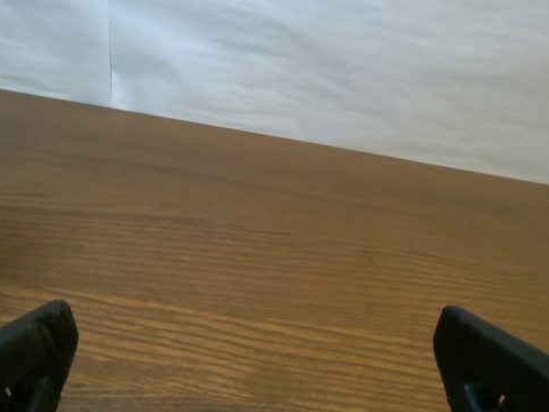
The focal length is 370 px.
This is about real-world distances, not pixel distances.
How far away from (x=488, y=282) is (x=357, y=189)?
19.5cm

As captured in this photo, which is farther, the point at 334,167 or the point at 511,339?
the point at 334,167

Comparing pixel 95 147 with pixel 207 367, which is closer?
pixel 207 367

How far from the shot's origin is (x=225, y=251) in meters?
0.367

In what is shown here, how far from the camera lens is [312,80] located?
1.888 ft

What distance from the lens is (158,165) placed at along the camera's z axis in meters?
0.477

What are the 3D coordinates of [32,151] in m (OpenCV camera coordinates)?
(-0.298, -0.067, 0.442)

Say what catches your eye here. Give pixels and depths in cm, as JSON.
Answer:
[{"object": "table", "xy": [265, 252], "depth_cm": 37.9}, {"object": "white wall", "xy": [368, 79], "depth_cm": 57.5}]

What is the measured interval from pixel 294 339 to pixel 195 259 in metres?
0.119

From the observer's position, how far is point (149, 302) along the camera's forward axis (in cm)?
29.6

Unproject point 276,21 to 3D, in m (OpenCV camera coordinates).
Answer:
(0.002, -0.260, 0.526)

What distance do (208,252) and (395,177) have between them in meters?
0.346

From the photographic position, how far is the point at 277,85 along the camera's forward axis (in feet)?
1.896

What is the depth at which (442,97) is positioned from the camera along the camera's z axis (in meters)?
0.593

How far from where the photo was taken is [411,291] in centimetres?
37.7

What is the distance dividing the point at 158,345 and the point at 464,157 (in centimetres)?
59.3

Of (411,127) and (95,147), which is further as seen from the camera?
(411,127)

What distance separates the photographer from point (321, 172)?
21.67 inches
